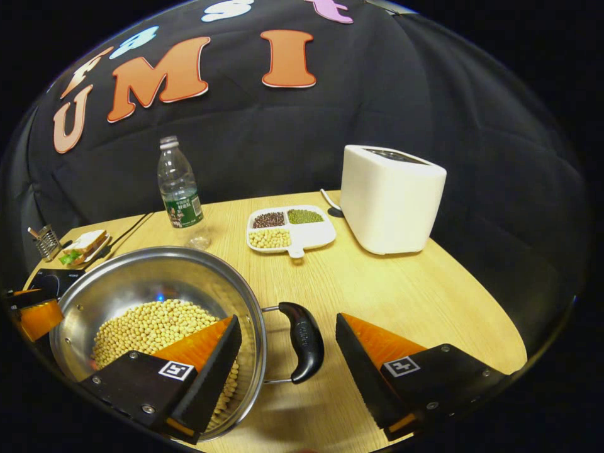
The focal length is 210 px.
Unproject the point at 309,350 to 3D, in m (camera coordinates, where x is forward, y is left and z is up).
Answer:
(0.102, -0.007, -0.086)

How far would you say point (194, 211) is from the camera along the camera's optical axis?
0.29 meters

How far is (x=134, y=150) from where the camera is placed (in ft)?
1.35

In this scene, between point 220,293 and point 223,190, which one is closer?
point 220,293

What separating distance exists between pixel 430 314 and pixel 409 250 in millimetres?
129

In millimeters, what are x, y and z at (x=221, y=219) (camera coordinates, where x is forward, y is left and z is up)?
(435, 183, 20)

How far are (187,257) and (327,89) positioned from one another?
24.05 inches

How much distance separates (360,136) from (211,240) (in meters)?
0.55

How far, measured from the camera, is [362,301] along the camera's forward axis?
0.23m

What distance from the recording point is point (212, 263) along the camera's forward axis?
0.601 feet

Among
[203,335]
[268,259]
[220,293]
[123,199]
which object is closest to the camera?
[203,335]

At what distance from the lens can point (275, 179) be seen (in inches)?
23.18

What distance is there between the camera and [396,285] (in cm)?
24.7

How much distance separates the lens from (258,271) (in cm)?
28.2

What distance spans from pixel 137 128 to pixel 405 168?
2.256 feet

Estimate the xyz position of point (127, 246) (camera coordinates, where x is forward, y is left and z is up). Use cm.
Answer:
(32.7, 39.4, -4.9)

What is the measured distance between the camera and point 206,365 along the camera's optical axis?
6.9 cm

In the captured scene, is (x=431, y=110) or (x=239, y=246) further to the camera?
(x=431, y=110)

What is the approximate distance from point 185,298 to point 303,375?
0.18 metres

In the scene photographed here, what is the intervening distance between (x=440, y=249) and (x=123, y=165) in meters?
0.88

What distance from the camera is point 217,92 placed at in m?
0.41

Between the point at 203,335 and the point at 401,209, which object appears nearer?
the point at 203,335

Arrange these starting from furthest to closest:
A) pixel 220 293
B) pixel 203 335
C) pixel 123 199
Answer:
pixel 123 199 → pixel 220 293 → pixel 203 335
